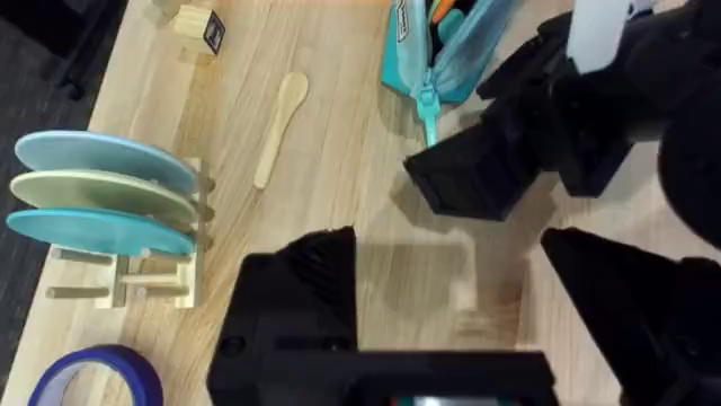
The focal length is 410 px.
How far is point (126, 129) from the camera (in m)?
0.38
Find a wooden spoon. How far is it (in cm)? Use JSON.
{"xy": [294, 86], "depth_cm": 37.0}
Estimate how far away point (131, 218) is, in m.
0.25
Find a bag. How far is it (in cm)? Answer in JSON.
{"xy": [436, 80], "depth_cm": 31.6}
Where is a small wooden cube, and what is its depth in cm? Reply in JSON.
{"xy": [198, 27], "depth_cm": 36.1}
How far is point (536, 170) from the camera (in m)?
0.23
